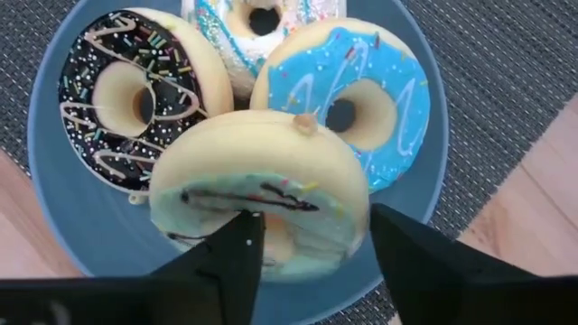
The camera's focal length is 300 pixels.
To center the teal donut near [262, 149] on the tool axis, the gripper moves 1.9 centimeters to the left and 2.9 centimeters up.
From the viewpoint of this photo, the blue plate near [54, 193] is 13.4 centimeters away.
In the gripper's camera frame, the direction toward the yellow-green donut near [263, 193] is up.
